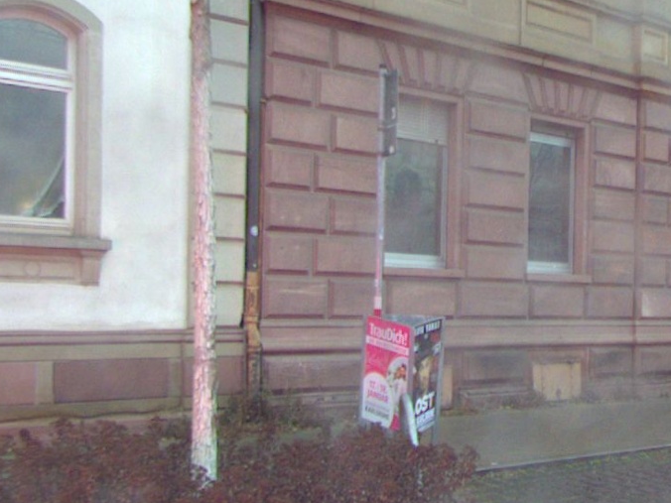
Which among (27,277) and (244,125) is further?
(244,125)

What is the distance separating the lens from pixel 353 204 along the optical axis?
10.8 meters

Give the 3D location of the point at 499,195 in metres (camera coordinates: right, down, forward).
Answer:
(2.03, -0.66, 12.04)

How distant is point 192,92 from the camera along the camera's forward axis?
9917 mm

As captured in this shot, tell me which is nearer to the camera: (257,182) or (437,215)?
(257,182)

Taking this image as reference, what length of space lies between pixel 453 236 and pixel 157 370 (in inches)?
159

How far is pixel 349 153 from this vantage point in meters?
10.8

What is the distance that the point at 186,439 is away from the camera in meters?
9.20

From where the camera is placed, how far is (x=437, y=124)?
38.7ft

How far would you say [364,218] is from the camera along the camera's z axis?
1093 centimetres

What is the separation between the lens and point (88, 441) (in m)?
8.96

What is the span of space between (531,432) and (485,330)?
2126 mm

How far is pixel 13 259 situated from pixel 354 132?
3784 millimetres

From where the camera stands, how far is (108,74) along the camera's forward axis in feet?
31.3

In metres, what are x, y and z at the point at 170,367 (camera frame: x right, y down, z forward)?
(-1.57, 1.09, 9.66)

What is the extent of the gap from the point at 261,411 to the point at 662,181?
706 cm

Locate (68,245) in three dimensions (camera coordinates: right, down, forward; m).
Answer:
(-2.37, -0.04, 9.17)

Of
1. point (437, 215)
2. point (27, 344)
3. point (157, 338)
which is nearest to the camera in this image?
point (27, 344)

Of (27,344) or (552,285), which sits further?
(552,285)

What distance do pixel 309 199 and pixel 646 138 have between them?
569cm

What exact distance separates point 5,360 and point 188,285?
184 cm

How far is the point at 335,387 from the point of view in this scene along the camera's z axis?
1056 centimetres

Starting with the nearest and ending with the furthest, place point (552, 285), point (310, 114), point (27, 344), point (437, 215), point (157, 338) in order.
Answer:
point (27, 344) < point (157, 338) < point (310, 114) < point (437, 215) < point (552, 285)
